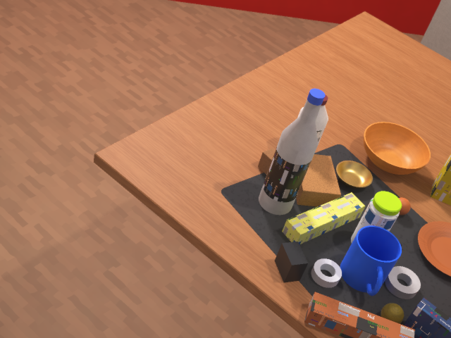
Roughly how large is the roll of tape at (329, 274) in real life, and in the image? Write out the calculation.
Real size ~ 5.4 cm
Opposite edges: (314, 267), (339, 279)
Size in the image = sqrt((339 - 314)**2 + (279 - 267)**2) = 28 px
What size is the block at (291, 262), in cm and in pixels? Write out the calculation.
Real size ~ 8.1 cm
Opposite edges: (283, 242), (299, 280)
Size in the image = sqrt((299 - 283)**2 + (280 - 242)**2) = 41 px
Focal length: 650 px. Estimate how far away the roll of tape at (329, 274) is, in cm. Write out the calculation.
Distance = focal length * real size / size in the image = 650 * 5.4 / 28 = 125.4 cm
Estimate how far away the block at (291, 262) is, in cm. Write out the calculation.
Distance = focal length * real size / size in the image = 650 * 8.1 / 41 = 128.4 cm
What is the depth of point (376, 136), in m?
1.635
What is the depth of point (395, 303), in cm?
123.4
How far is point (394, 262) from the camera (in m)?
1.239
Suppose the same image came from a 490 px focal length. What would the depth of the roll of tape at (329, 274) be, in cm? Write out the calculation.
Distance = focal length * real size / size in the image = 490 * 5.4 / 28 = 94.5 cm
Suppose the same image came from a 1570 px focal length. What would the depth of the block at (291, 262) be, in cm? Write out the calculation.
Distance = focal length * real size / size in the image = 1570 * 8.1 / 41 = 310.2 cm
